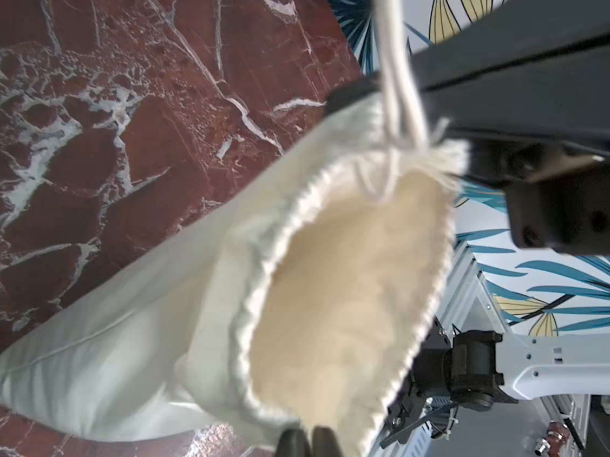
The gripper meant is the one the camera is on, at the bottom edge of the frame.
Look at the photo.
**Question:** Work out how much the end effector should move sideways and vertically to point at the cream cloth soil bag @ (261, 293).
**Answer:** Left 1.1 cm; up 3.5 cm.

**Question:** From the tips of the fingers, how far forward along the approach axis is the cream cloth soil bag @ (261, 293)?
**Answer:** 1.3 cm.

